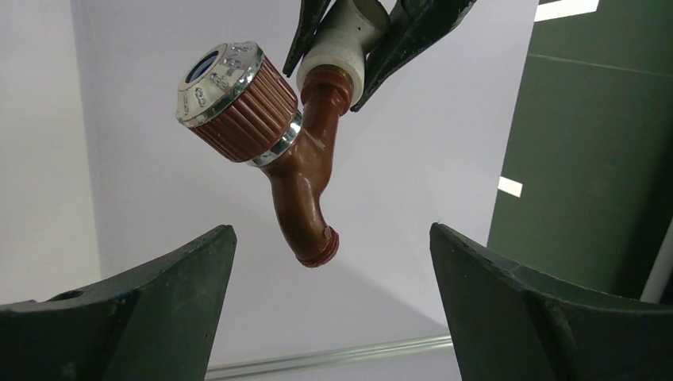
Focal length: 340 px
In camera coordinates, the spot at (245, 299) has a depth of 31 in.
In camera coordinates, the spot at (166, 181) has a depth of 26 in.
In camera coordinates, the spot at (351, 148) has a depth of 29 in.
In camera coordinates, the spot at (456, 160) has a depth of 32 in.
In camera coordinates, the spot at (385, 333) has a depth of 36 in.
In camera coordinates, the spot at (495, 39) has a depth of 30 in.
